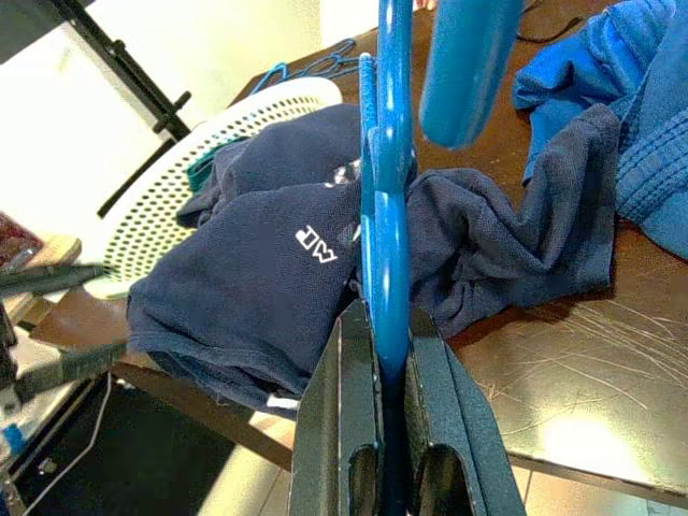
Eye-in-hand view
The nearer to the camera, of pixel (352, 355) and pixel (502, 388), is pixel (352, 355).
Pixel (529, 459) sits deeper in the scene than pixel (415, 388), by 11 cm.
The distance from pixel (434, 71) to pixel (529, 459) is 18 cm.
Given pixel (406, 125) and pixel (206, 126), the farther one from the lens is pixel (206, 126).
